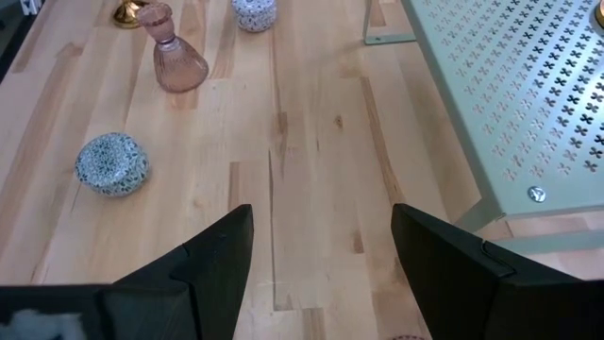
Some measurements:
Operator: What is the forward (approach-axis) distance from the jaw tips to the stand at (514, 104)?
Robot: 10.5 cm.
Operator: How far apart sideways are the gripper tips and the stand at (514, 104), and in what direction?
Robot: Right: 12.8 cm.
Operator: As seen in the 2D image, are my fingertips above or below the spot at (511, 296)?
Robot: Above.
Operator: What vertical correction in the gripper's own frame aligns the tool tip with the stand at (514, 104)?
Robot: Up: 2.6 cm.
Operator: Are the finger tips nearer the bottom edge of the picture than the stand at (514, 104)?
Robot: Yes.
